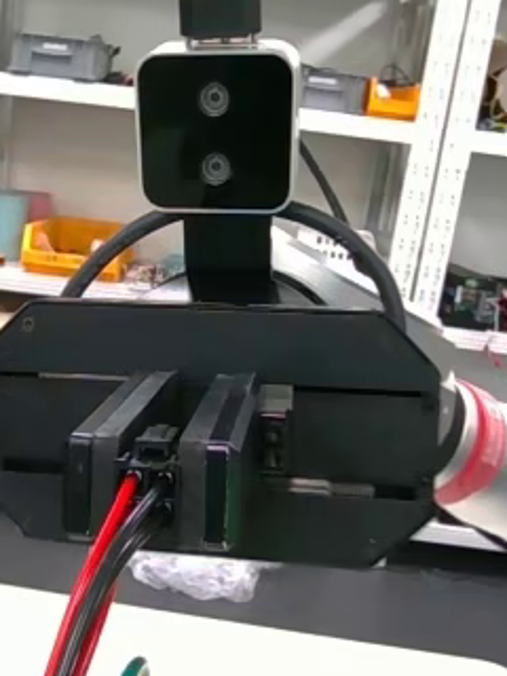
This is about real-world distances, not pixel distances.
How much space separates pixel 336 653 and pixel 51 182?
2151 millimetres

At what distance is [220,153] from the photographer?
23.5 cm

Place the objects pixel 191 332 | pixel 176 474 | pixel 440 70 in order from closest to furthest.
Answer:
pixel 176 474 → pixel 191 332 → pixel 440 70

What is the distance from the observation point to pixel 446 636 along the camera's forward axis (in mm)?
2302

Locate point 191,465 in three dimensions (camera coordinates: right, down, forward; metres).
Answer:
(-0.011, 0.023, 0.147)

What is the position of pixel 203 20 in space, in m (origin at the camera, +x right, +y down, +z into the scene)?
(-0.014, -0.087, 0.234)

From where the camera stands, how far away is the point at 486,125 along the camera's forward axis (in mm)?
2620

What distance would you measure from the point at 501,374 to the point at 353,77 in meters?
1.103

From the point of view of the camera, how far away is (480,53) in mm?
2420

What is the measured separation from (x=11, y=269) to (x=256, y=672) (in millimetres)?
1898

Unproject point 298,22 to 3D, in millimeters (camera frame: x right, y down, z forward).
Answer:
(140, -1010, 2751)

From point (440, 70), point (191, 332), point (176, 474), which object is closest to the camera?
point (176, 474)

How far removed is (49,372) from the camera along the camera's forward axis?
22.2cm

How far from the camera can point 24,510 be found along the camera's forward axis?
21.9cm

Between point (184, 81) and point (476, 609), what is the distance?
100.06 inches

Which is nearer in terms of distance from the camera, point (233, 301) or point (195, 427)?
point (195, 427)

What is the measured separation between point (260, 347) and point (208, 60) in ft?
0.263

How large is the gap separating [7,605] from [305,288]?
2.674 ft

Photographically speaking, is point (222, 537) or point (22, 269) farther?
point (22, 269)

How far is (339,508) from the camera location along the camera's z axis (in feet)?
0.687

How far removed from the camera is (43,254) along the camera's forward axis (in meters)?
2.536

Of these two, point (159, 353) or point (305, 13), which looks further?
point (305, 13)

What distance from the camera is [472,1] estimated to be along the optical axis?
239.4cm
